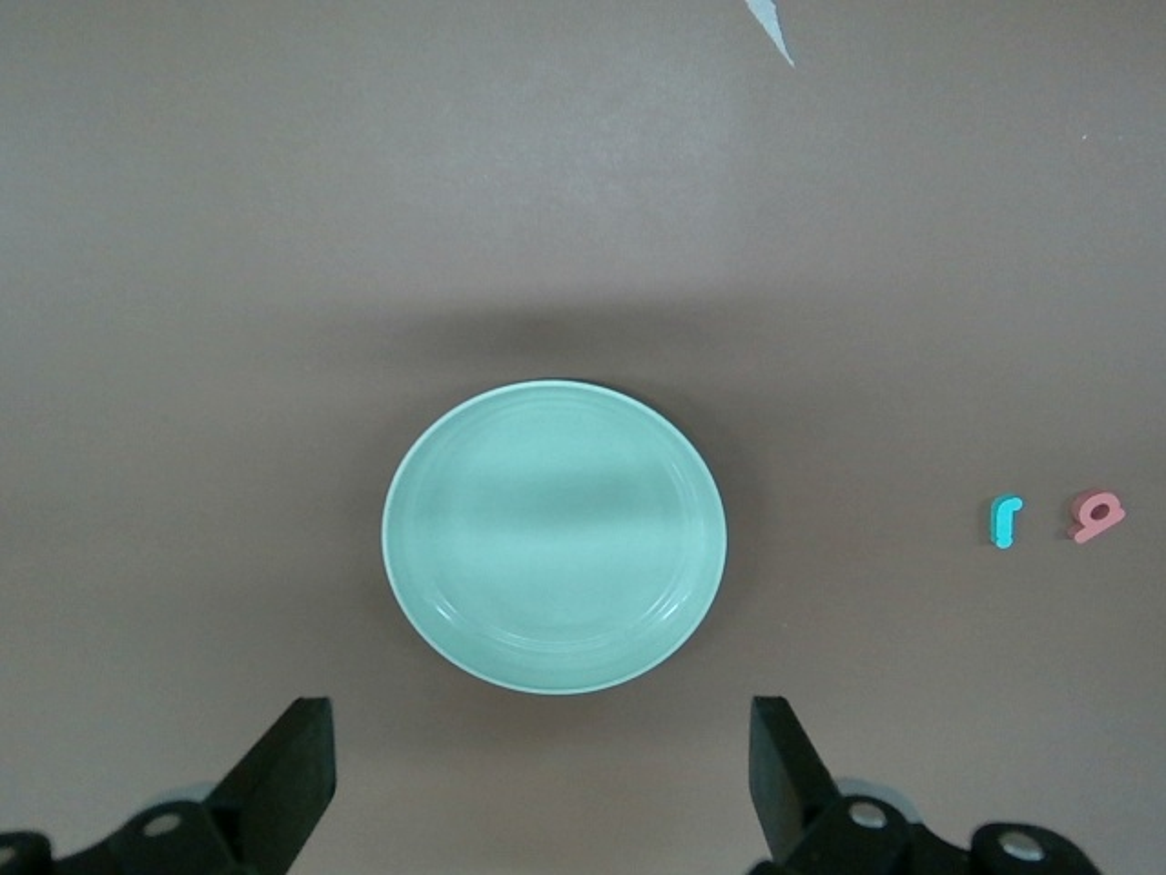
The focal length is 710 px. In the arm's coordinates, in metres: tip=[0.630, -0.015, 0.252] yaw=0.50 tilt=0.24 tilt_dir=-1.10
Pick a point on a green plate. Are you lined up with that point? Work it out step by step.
Green plate: pixel (554, 536)
Spot straight below the gripper: (572, 412)
Error right in the picture: about -0.012 m
Error up in the picture: about -0.079 m
Picture right, in the arm's axes = (cos(yaw), sin(yaw)) = (cos(0.50), sin(0.50)) = (0.878, 0.479)
Picture up, in the arm's axes = (-sin(yaw), cos(yaw)) = (-0.479, 0.878)
Move = error right * picture right + error up * picture up = -0.012 * (0.878, 0.479) + (-0.079) * (-0.479, 0.878) = (0.027, -0.075) m
New position = tip + move = (0.630, -0.015) + (0.027, -0.075) = (0.657, -0.090) m
Length of the move = sqrt(0.027^2 + (-0.075)^2) = 0.080 m
Lined up (within 0.02 m)? 0.080 >= 0.02, so no
